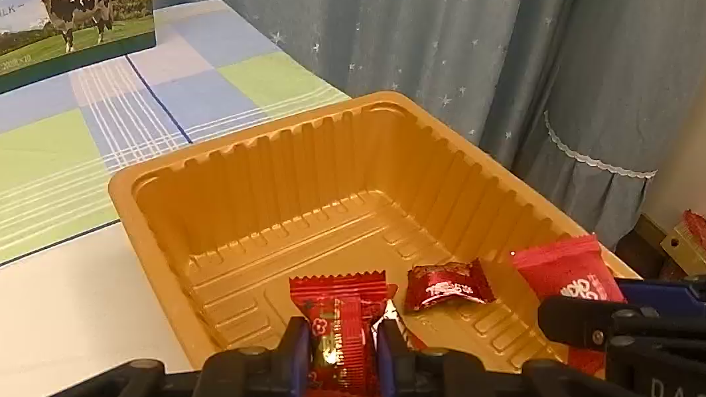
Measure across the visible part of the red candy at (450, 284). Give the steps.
Real span ~ 5.1 cm
Opposite edges: (406, 289), (487, 280)
Apparent span = sqrt((487 - 406)**2 + (289 - 280)**2) = 81 px
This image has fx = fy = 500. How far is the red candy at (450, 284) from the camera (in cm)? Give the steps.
Distance = focal length * real span / apparent span = 500 * 5.1 / 81 = 31.5 cm
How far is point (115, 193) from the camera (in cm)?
24.9
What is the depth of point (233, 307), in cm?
27.9
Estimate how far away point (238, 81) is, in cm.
47.4
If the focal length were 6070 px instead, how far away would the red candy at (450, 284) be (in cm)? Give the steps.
Distance = focal length * real span / apparent span = 6070 * 5.1 / 81 = 382.2 cm
